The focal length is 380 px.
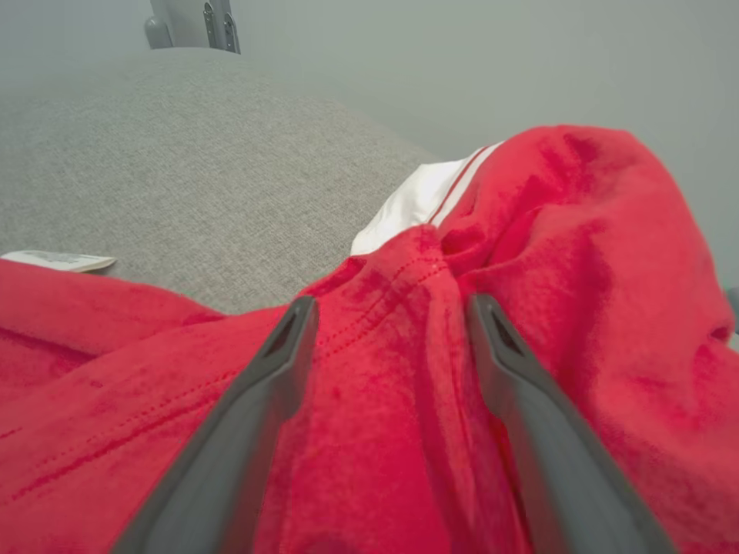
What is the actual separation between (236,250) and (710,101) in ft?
1.432

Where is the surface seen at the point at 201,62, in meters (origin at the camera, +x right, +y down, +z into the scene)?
(-0.148, -0.189, 0.332)

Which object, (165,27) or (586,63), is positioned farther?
(165,27)

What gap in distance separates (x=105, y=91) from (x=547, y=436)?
0.350 metres

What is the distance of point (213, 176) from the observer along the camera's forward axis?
21.1cm

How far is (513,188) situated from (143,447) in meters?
0.135

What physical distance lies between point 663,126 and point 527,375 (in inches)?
16.97

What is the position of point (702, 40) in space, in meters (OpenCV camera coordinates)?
(0.295, -0.210, 0.314)

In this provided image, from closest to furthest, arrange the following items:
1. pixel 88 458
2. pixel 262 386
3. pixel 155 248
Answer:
1. pixel 262 386
2. pixel 88 458
3. pixel 155 248

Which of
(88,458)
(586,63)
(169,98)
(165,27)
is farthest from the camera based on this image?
(165,27)

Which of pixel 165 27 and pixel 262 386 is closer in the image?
pixel 262 386

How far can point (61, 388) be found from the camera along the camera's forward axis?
4.48 inches

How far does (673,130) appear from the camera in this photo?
1.190 feet

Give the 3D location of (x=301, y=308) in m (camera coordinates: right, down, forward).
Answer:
(-0.018, 0.008, 0.100)

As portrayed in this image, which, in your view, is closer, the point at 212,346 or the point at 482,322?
the point at 482,322

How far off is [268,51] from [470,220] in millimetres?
774

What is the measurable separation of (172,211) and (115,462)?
12.4 cm

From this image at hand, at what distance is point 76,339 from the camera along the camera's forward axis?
12.2 centimetres

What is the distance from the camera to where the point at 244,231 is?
184 millimetres

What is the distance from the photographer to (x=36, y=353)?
0.130 metres

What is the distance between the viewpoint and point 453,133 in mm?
542

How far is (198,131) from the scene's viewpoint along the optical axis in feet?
0.793

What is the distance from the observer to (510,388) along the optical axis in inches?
2.95
